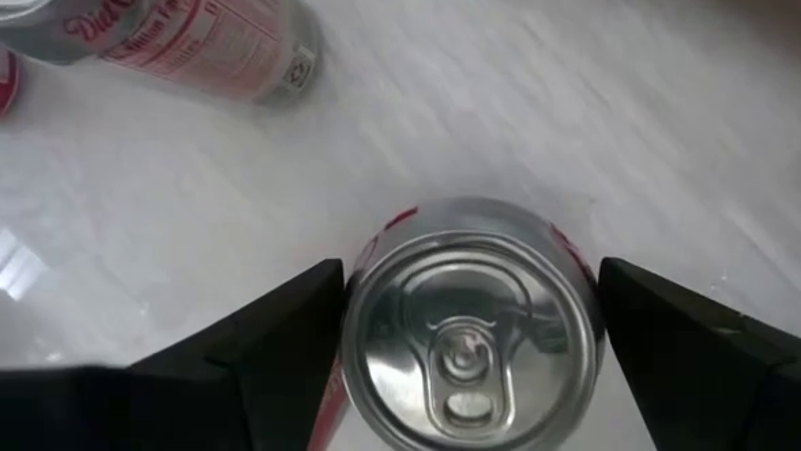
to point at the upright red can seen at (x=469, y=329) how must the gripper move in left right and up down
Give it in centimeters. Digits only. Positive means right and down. (-0.2, +0.3)
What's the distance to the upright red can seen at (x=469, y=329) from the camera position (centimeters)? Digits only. 9.5
